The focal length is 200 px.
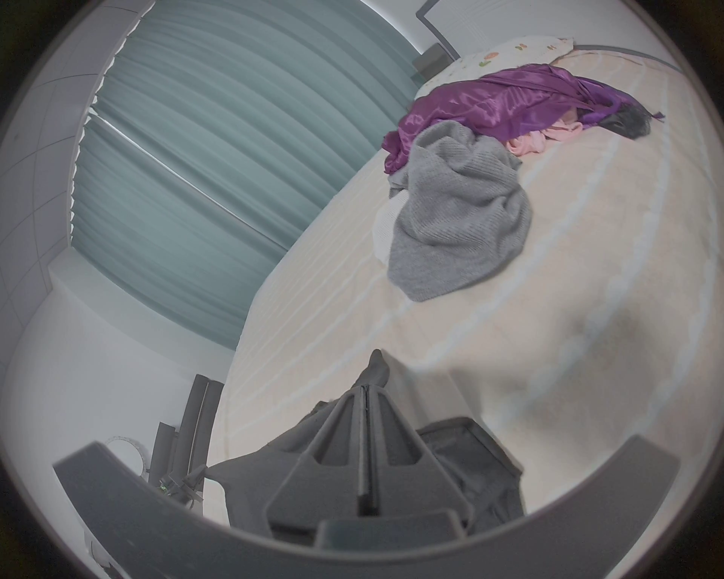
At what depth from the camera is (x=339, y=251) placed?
475mm

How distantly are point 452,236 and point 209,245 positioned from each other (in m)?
1.80

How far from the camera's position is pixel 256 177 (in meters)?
1.12

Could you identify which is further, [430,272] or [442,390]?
[430,272]

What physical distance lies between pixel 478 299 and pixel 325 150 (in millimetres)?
1357

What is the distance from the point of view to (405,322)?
219mm

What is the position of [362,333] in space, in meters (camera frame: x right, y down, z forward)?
(0.000, 0.061, 0.262)

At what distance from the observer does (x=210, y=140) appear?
87.6 centimetres

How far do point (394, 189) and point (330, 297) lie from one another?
23.4cm

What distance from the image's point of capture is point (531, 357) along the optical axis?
0.364 ft

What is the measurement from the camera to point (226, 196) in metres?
1.14

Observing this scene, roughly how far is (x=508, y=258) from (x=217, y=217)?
67.10 inches

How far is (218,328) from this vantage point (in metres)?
1.90

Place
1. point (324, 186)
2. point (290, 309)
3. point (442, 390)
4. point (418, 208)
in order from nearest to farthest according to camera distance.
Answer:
point (442, 390)
point (418, 208)
point (290, 309)
point (324, 186)

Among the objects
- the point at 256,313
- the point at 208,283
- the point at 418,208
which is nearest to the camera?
the point at 418,208

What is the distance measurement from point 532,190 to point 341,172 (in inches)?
50.72

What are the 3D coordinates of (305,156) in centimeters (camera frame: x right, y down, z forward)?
(-36.9, -86.7, 110.5)

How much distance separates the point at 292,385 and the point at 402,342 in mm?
234

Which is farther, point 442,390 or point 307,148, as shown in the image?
point 307,148

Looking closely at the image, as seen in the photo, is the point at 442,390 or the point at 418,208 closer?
the point at 442,390

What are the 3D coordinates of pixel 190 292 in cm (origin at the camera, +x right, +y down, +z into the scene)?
(-169.7, 3.6, 155.8)

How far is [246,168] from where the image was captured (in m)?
1.06

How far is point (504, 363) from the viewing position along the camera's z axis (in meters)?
0.12
